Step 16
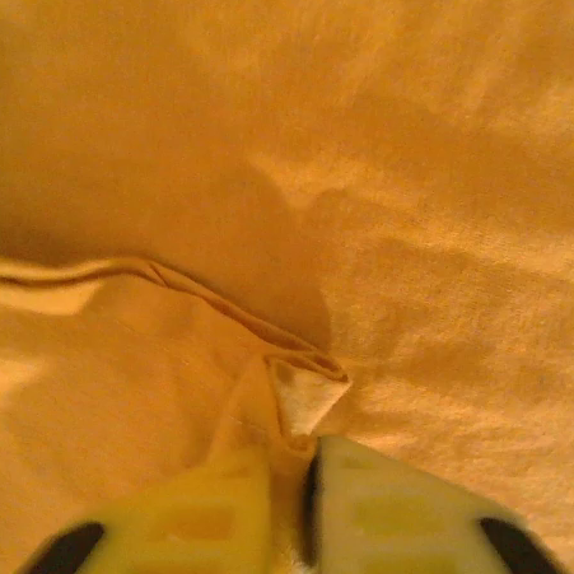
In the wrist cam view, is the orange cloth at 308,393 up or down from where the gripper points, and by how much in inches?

up: 0.2

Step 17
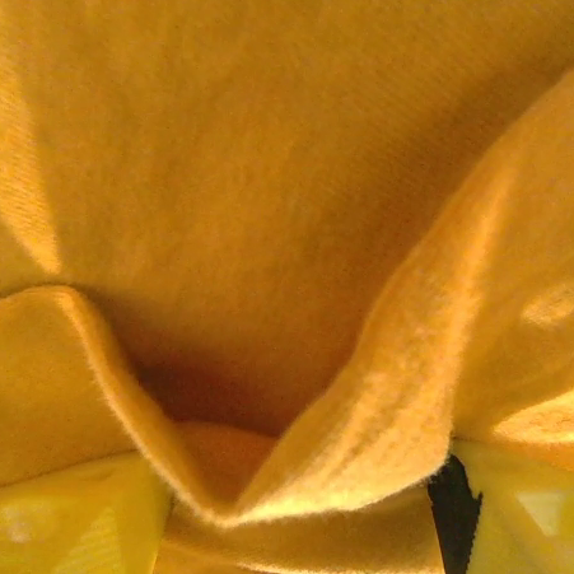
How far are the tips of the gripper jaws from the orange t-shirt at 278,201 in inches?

2.0

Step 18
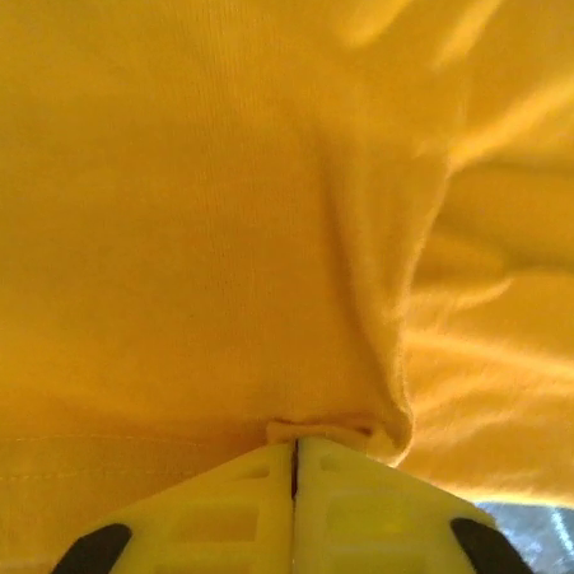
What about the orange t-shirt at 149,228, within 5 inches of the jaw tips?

Yes

